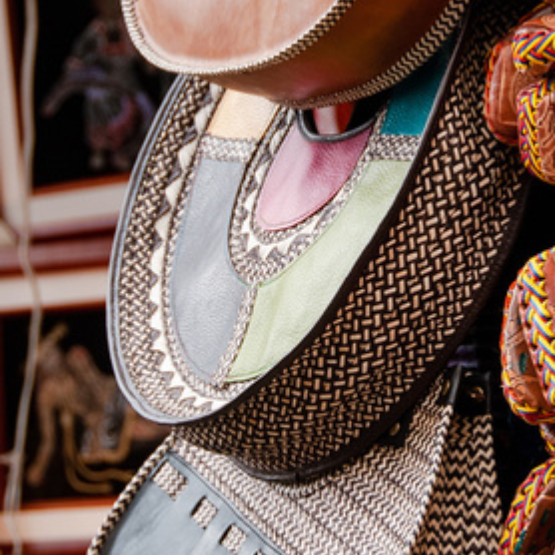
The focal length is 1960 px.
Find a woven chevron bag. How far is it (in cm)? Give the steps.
Location: (308, 260)
Edge pixels: (140, 412), (516, 16)
Span in pixels = √((516 − 140)² + (412 − 16)²) = 546 px
Actual span ≈ 33.8 cm
Distance from the camera = focal length × actual span ÷ span in pixels = 1960 × 33.8 ÷ 546 = 121.3 cm
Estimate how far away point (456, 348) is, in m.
1.153
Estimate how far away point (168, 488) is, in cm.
140.3
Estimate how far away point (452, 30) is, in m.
1.172
